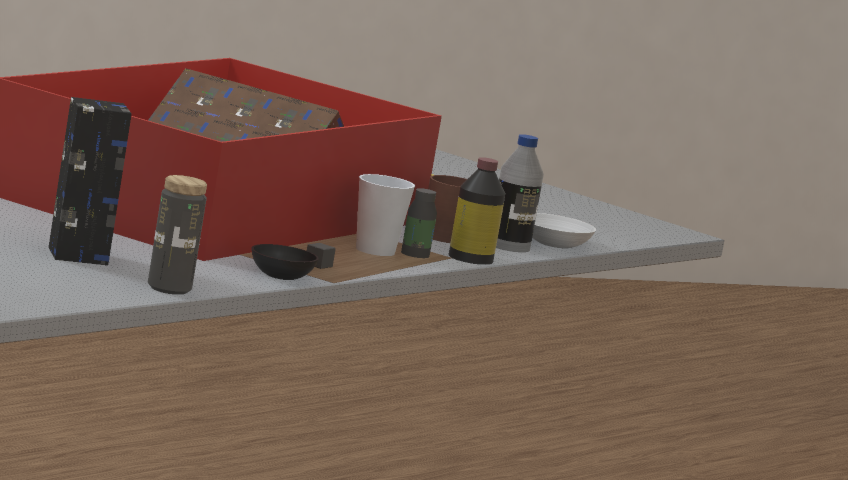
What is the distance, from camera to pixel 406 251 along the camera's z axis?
4.859 metres

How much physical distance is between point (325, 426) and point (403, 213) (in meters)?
1.749

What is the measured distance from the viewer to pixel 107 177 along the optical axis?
4447 millimetres

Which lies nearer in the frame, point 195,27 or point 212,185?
point 212,185

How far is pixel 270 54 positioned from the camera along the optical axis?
7668mm

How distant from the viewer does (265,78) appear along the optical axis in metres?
5.232

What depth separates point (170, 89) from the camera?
5.003 m

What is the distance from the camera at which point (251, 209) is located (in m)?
4.675

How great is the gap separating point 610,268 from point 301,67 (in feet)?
8.778

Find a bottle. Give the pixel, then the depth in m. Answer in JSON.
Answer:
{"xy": [478, 215], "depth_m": 4.867}

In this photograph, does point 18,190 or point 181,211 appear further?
point 18,190

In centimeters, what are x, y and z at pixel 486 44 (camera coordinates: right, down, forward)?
(15.0, -47.0, 794.8)

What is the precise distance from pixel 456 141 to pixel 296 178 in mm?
3235

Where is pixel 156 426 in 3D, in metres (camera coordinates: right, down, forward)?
(-0.511, 0.356, 6.311)

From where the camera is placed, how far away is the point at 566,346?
24.672 ft

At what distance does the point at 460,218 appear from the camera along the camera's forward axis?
16.015 ft

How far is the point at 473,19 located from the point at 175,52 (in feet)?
2.570

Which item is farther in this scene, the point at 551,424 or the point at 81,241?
the point at 551,424
